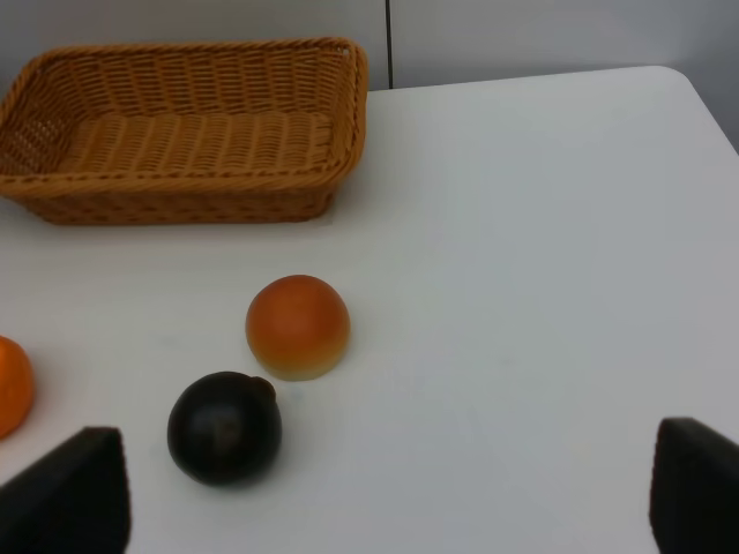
The left-right offset of the dark fruit at x=225, y=426 with respect to the end effector is 7.3 cm to the left.
For the fingertips to be even with the dark fruit at x=225, y=426, the arm must advance 21.5 cm.
